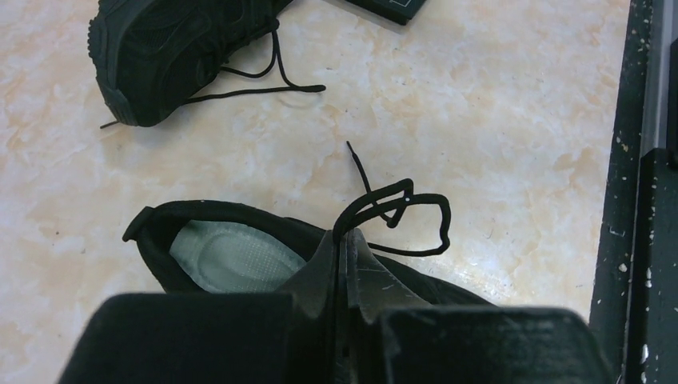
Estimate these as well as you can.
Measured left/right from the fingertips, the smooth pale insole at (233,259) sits 7 centimetres left.
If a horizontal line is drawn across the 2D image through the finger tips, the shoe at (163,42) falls above it.
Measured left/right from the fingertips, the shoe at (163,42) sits 14 centimetres left.
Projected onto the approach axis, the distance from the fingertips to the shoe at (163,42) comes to 18 centimetres.
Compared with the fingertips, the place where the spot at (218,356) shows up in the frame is lower.
